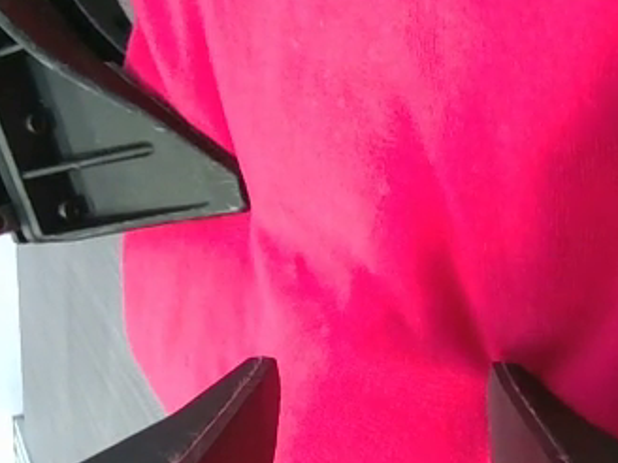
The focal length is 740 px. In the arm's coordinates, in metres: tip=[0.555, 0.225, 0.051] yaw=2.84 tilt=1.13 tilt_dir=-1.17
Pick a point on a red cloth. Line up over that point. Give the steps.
Red cloth: pixel (571, 108)
Where the gripper would land: (426, 368)
Error right in the picture ≈ 0.041 m
Error up in the picture ≈ 0.050 m
Picture right, in the arm's axes = (cos(yaw), sin(yaw)) = (cos(2.84), sin(2.84)) = (-0.955, 0.297)
Picture up, in the arm's axes = (-sin(yaw), cos(yaw)) = (-0.297, -0.955)
Move = error right × picture right + error up × picture up = 0.041 × (-0.955, 0.297) + 0.050 × (-0.297, -0.955) = (-0.054, -0.036) m
Goal = tip + move = (0.555, 0.225) + (-0.054, -0.036) = (0.501, 0.189) m
Distance to move = √((-0.054)² + (-0.036)²) = 0.065 m
Lined up before the move (within 0.02 m)? 0.065 ≥ 0.02, so no
